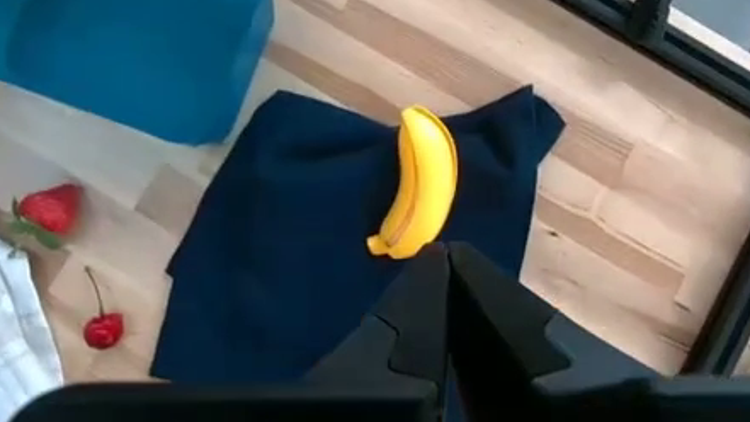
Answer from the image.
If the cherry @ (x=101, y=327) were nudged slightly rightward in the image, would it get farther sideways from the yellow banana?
no
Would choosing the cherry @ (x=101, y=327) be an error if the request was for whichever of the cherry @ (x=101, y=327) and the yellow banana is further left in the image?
no
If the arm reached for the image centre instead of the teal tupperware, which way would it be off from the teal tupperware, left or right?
right
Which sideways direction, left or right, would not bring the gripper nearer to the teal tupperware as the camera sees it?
right
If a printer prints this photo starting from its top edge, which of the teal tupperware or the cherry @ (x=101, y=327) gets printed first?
the teal tupperware
